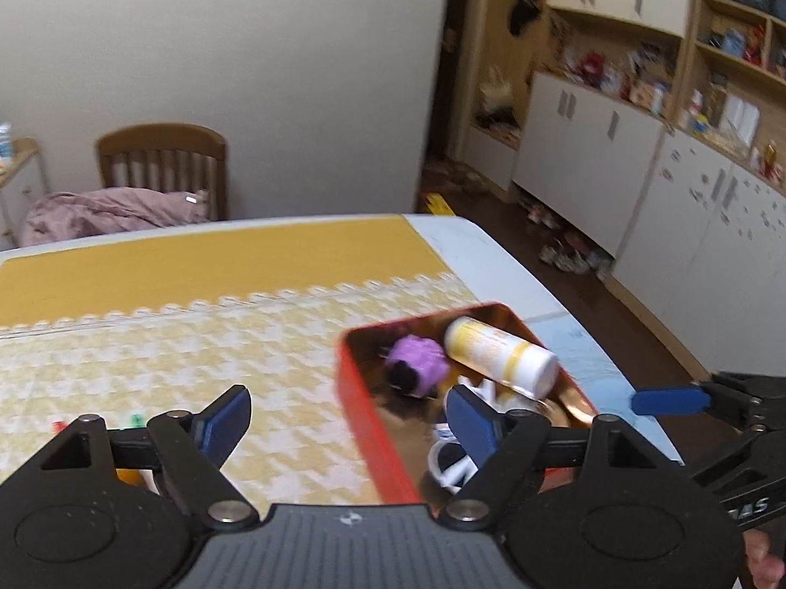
The width across the purple spiky toy works out to 2.2 in.
Measured from the camera, the red tin box is 12.2 in away.
